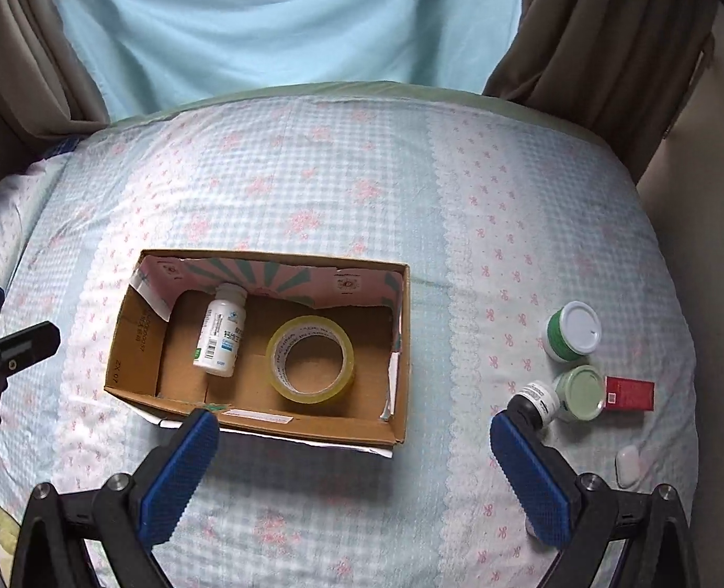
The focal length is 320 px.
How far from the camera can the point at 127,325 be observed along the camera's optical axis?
295 mm

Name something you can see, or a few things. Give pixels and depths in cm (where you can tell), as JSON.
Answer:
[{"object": "pale green lidded jar", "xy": [579, 393], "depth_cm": 30.6}, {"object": "white pill bottle", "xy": [221, 337], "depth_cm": 32.9}, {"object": "red box", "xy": [629, 393]}, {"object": "small dark bottle", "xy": [538, 401], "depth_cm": 29.7}, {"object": "light blue curtain", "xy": [290, 26]}, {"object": "open cardboard box", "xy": [135, 345], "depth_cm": 30.6}]

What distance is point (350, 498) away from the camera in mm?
298

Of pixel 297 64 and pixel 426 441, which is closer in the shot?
pixel 426 441

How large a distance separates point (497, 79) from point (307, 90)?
457mm

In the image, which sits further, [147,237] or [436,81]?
[436,81]

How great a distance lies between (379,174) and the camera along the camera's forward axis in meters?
0.480

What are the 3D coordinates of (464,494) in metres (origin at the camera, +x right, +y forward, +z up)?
(0.119, 0.297, -0.222)

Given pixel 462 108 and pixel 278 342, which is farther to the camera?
pixel 462 108

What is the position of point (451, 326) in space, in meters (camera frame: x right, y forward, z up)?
(0.110, 0.382, -0.038)

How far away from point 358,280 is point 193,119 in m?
0.585

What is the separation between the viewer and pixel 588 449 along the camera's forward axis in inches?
12.04

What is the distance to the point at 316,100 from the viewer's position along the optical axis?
566mm

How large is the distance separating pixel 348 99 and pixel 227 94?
30.8cm

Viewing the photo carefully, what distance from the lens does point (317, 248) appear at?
1.390ft

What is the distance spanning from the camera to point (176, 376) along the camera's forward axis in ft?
1.148

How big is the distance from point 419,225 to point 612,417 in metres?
0.392

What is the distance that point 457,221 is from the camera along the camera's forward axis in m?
0.442
